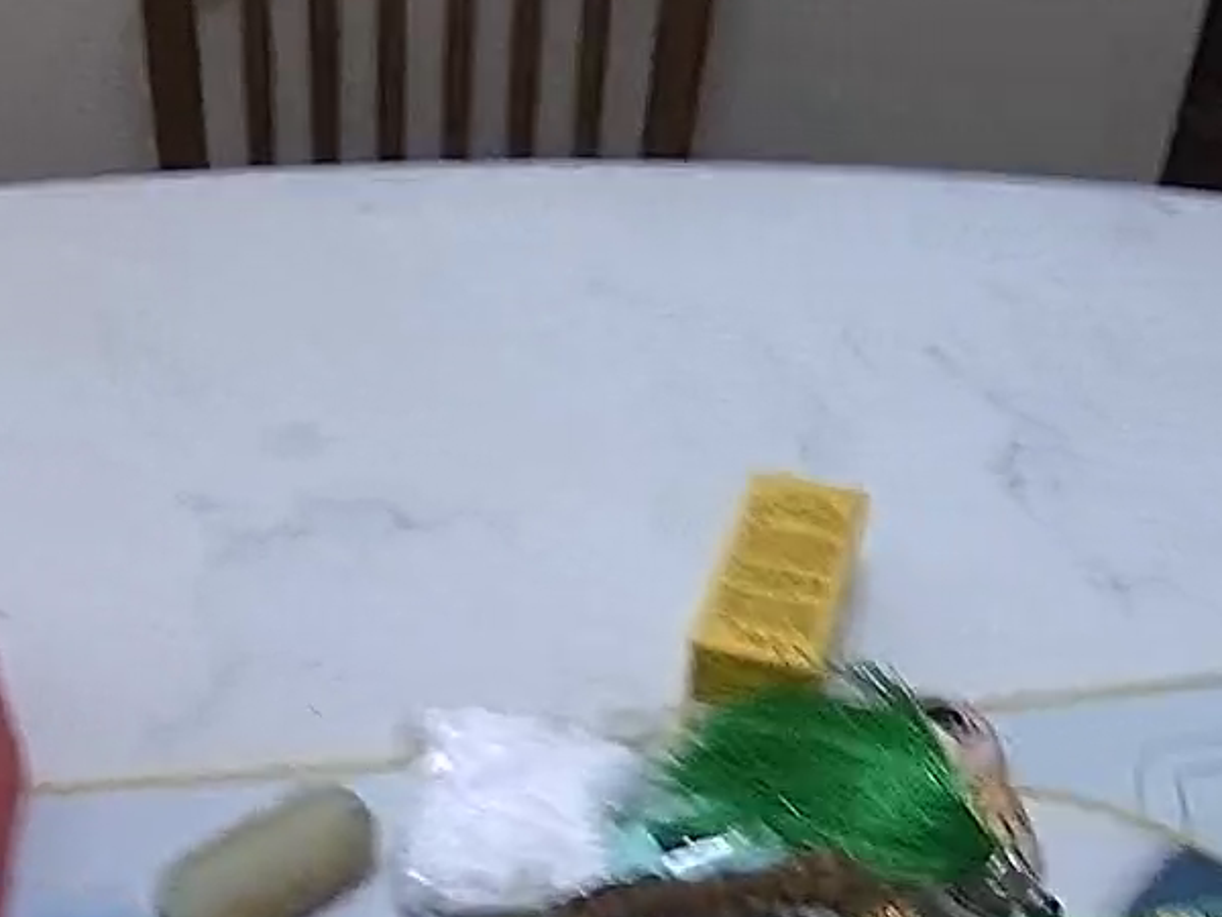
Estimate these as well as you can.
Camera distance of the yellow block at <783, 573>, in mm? Somewhere near 374mm.
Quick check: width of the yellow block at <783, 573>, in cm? Approximately 3.2cm.
